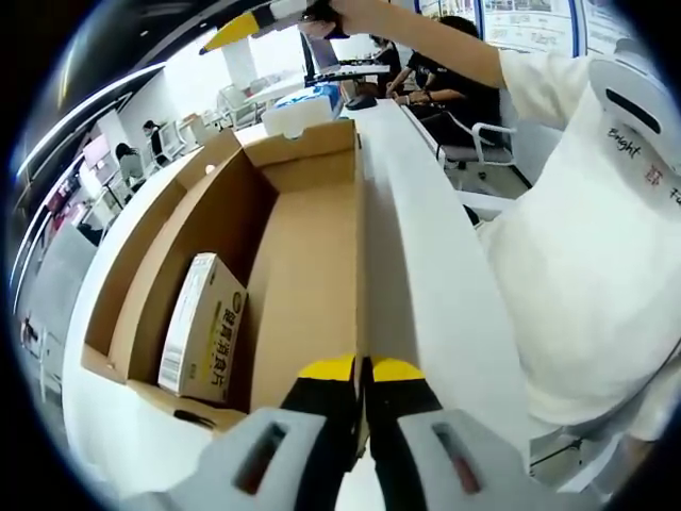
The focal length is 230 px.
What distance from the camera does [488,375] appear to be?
0.135 m

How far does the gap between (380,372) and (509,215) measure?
263 mm

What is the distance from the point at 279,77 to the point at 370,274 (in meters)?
3.537

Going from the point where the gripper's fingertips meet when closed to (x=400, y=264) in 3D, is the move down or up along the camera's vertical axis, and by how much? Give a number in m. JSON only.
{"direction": "up", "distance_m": 0.045}

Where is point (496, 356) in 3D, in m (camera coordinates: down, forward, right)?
(0.078, 0.143, 0.113)

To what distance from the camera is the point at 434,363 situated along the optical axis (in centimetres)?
15.0

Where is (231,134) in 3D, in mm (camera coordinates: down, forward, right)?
(-166, 232, -167)

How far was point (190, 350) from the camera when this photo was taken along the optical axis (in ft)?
0.376

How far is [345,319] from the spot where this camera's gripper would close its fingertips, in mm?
55

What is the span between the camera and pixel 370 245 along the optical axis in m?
0.229

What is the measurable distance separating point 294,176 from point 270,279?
147mm

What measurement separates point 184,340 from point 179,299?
3.7 centimetres

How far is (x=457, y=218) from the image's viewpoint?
236mm

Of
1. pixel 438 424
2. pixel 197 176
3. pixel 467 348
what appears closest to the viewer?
pixel 438 424

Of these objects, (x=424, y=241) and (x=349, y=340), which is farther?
(x=424, y=241)

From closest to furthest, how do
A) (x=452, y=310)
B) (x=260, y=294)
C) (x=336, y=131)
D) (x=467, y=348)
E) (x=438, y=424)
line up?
(x=438, y=424) < (x=467, y=348) < (x=452, y=310) < (x=260, y=294) < (x=336, y=131)

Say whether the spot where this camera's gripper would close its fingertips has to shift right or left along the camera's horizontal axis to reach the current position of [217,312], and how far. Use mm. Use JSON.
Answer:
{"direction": "left", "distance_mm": 110}

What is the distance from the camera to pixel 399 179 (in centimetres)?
29.4

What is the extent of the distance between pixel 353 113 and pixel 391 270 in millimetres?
522

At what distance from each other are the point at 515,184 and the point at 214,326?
1.831 m

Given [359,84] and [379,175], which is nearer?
[379,175]

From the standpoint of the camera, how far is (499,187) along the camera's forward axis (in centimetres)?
127.7

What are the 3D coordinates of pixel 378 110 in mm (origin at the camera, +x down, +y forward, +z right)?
(-412, 522, 61)

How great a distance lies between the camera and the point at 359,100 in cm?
52.9

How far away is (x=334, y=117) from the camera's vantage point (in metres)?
0.258

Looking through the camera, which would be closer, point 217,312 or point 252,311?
point 217,312

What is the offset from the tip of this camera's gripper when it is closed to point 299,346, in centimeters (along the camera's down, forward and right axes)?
(2.1, 4.5, -4.4)
